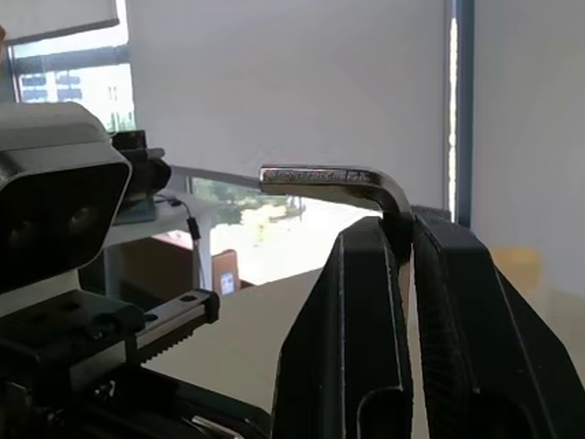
The point at (x=22, y=216) and the short leg near (x=325, y=175) differ in depth, and the closer of them is the short leg near (x=325, y=175).
The point at (x=477, y=21) has a depth from the camera of 890 millimeters.
The point at (x=77, y=167) lies at roughly 139 millimeters from the camera.
Measured from the camera, the point at (x=85, y=118) is 153 millimeters away.
Between the point at (x=366, y=227) and the point at (x=444, y=38), the more distant from the lens is the point at (x=444, y=38).
Measured point to point, the point at (x=73, y=183) and the short leg near (x=325, y=175) are 75 millimeters apart.
The point at (x=77, y=167) and the point at (x=477, y=21) are 897 millimeters apart.
